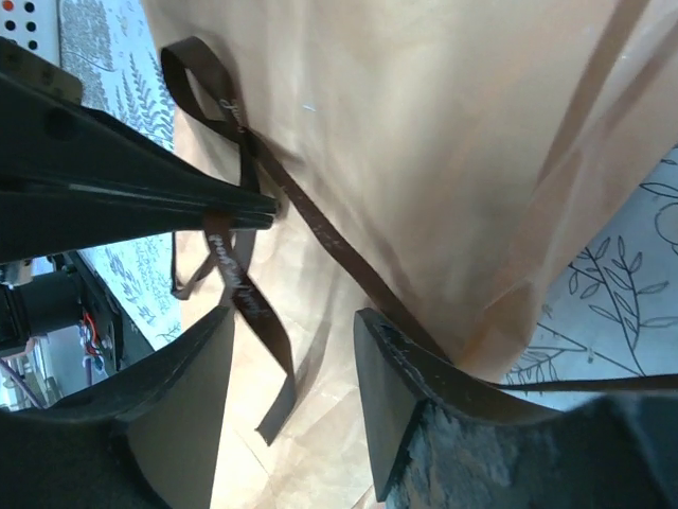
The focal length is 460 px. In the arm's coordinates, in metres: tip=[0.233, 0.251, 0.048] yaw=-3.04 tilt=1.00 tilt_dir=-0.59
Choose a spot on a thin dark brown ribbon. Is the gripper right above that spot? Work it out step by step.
Thin dark brown ribbon: at (214, 84)
Going straight down, the gripper lands at: (293, 316)
Error right in the image ~ -0.039 m
Error up in the image ~ 0.072 m
Image right, in the arm's axes = (cos(yaw), sin(yaw)) = (cos(-3.04), sin(-3.04)) = (-0.995, -0.101)
Image up, in the arm's axes = (-sin(yaw), cos(yaw)) = (0.101, -0.995)
Move = error right * image right + error up * image up = -0.039 * (-0.995, -0.101) + 0.072 * (0.101, -0.995) = (0.046, -0.068) m
New position = tip + move = (0.233, 0.251) + (0.046, -0.068) = (0.279, 0.183) m
Distance to move = sqrt(0.046**2 + (-0.068)**2) = 0.082 m
Lined up (within 0.02 m)? 0.082 >= 0.02, so no
